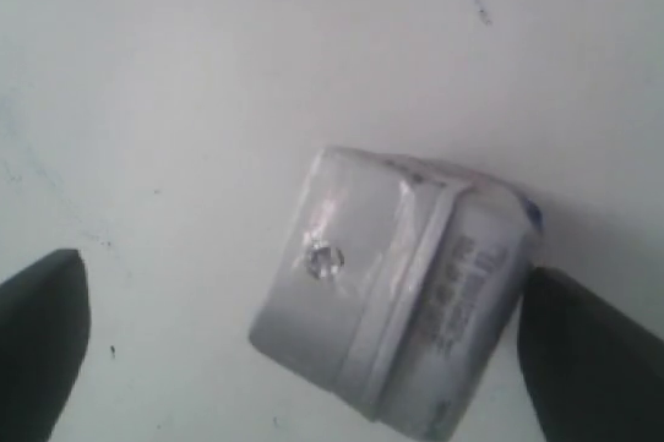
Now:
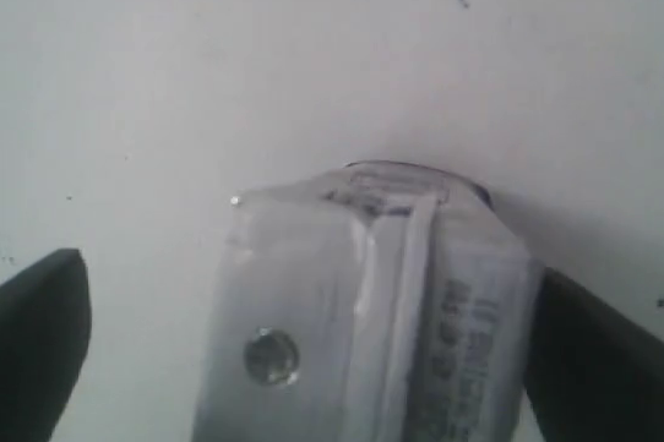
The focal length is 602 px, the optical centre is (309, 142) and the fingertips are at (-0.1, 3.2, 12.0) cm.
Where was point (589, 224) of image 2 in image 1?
[607, 214]
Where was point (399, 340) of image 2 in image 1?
[418, 266]
